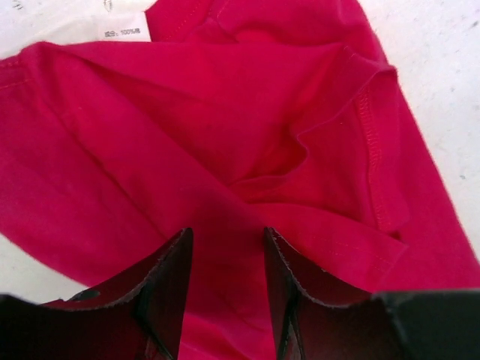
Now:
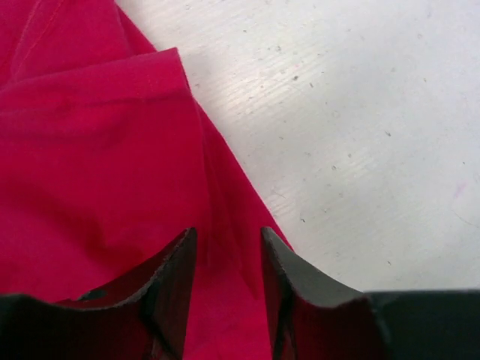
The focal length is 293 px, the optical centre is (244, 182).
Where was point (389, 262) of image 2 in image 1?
out of view
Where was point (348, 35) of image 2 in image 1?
out of view
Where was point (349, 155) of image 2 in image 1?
out of view
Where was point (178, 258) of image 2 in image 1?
on the gripper
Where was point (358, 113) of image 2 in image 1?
out of view
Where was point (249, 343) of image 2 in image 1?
hidden
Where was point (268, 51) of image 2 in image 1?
out of view
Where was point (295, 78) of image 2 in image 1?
[476, 22]
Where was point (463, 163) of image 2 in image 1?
out of view
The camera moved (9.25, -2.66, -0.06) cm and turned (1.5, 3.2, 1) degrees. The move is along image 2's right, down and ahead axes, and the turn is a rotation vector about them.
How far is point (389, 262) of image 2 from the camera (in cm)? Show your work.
Same point in image 1: out of view, so can't triangulate
Depth by eye ~ 21.2 cm
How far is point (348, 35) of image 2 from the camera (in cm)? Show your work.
Same point in image 1: out of view, so can't triangulate
Depth by eye ~ 18.0 cm
